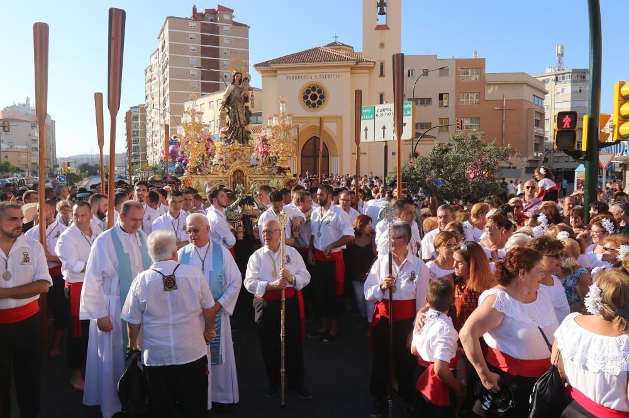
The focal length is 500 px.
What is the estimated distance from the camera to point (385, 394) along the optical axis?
4.77 meters

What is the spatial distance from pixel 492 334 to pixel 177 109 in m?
72.1

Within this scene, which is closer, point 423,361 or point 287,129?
point 423,361

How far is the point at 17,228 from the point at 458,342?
389cm

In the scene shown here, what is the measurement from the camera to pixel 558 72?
73812 mm

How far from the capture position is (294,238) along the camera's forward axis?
24.6ft

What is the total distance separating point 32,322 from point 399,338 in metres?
3.27

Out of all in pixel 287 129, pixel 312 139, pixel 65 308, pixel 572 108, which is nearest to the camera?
pixel 65 308

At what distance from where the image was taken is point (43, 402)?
4.99 metres

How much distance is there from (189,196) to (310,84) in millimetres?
28652

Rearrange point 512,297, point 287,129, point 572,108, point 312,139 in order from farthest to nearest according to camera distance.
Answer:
point 572,108
point 312,139
point 287,129
point 512,297

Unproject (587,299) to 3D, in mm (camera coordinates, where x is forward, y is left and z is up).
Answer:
(2848, -1566, -517)

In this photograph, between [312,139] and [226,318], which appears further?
[312,139]

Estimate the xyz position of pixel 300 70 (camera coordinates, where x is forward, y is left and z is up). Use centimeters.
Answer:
(3538, 101, 987)

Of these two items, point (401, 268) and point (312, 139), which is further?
point (312, 139)

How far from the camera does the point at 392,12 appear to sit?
121 ft

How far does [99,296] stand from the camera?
14.6 ft

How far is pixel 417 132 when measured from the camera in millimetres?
46469

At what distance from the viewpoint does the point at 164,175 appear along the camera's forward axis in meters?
26.7

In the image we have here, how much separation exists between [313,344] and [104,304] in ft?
9.87

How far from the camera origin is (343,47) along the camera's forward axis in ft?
156

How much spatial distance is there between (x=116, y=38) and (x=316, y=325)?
465cm

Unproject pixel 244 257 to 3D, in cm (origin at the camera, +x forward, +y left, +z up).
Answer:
(810, 114, -78)
